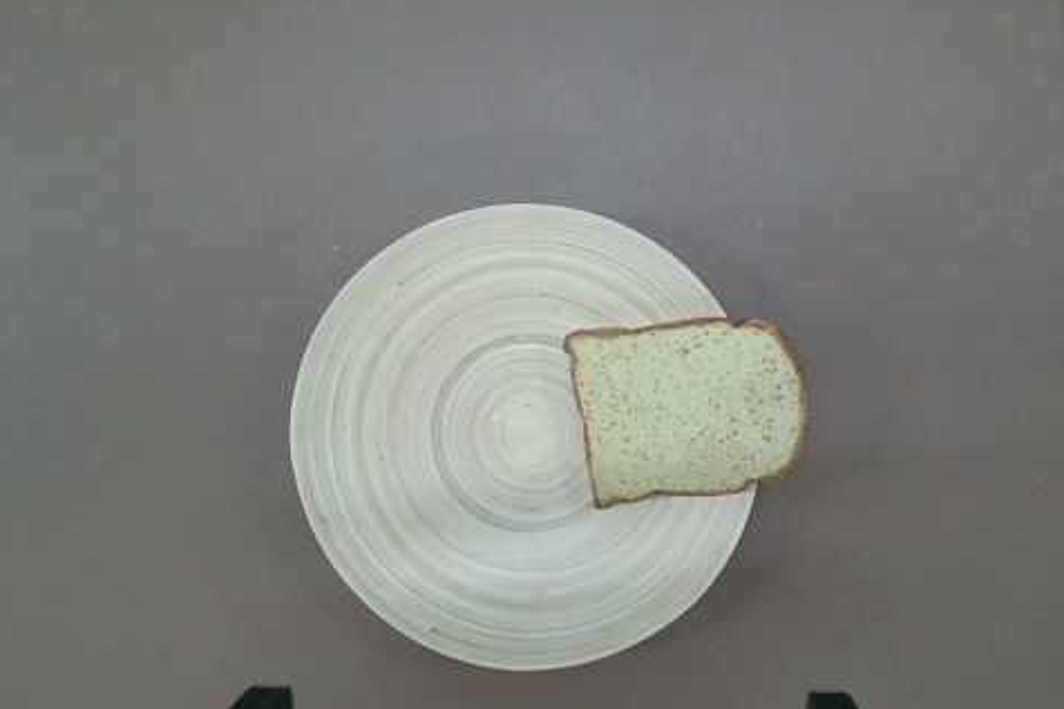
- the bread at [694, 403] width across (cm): 13.7
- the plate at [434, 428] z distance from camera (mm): 574
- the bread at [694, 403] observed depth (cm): 53.2
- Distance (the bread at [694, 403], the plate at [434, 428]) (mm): 173
